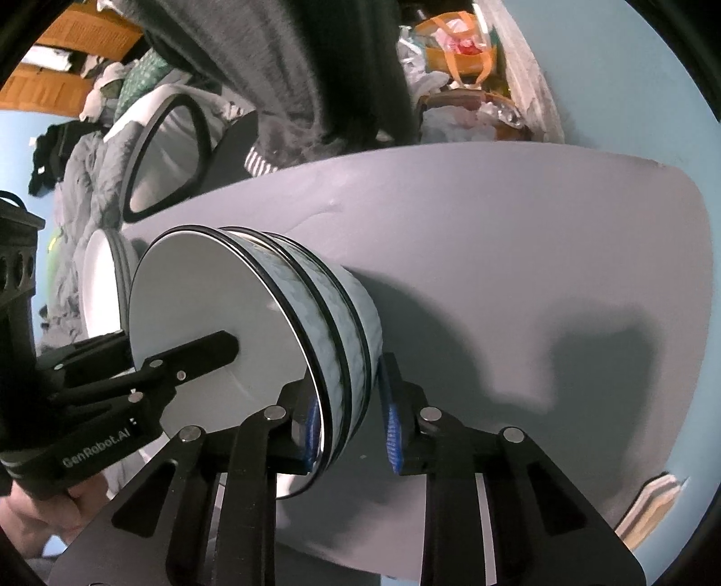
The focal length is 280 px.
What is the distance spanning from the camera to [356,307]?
0.11 meters

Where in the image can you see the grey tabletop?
(586, 361)

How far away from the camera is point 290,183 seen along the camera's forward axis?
16.6 cm

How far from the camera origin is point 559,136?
11.74 inches

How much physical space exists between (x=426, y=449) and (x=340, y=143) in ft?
1.15

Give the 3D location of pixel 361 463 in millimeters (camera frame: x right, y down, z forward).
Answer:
(8, 116, 166)

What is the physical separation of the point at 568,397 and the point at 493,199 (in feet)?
0.39

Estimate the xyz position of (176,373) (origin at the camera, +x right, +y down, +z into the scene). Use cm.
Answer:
(-7.6, 3.5, 10.3)

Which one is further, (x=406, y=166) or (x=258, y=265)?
(x=406, y=166)

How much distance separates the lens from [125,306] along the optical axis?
7.77 inches

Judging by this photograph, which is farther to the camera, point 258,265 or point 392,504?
point 392,504

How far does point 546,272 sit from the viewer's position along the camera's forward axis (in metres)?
0.11

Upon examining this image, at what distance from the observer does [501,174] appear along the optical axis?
118 millimetres

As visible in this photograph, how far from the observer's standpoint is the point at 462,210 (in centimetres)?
12.9

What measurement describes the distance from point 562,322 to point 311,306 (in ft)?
0.41

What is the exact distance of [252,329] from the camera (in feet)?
0.45

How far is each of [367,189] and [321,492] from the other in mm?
224

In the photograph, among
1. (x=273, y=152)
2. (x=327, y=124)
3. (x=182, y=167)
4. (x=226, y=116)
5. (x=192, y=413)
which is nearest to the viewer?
(x=192, y=413)
